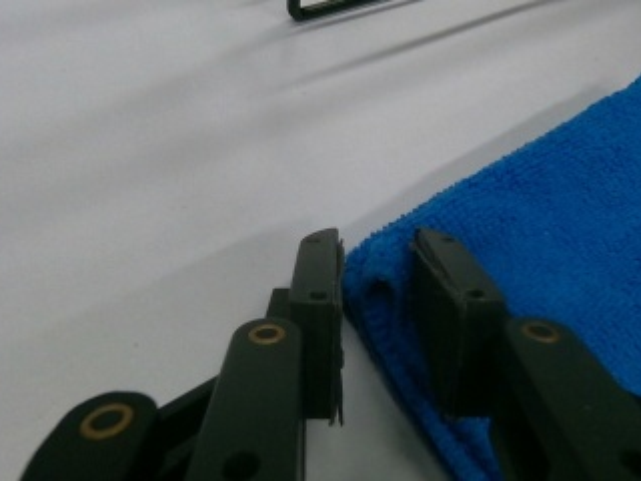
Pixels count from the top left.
From the viewpoint of this photo, pixel column 323, row 163 is 128 mm away.
Looking through the camera, pixel column 579, row 239 is about 104 mm away.
Measured from the camera, the farther of pixel column 395, row 327 and pixel column 285, row 207 is pixel column 285, row 207.
